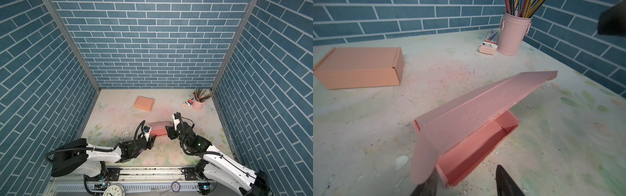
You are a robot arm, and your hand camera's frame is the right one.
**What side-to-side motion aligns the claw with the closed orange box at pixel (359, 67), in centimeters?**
23.3 centimeters left.

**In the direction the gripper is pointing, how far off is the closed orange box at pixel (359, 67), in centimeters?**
I'd say 19.6 centimeters.

